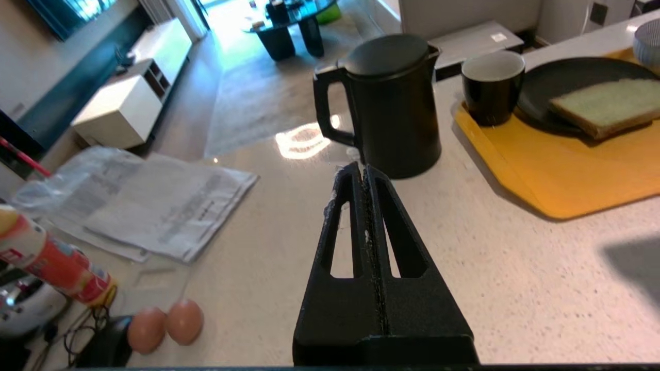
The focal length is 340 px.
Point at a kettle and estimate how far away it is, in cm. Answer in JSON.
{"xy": [391, 103], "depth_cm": 46.2}
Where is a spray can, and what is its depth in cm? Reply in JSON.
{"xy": [51, 257], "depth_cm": 48.6}
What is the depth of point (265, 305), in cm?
47.1
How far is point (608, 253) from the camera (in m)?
0.381
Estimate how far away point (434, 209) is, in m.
0.496
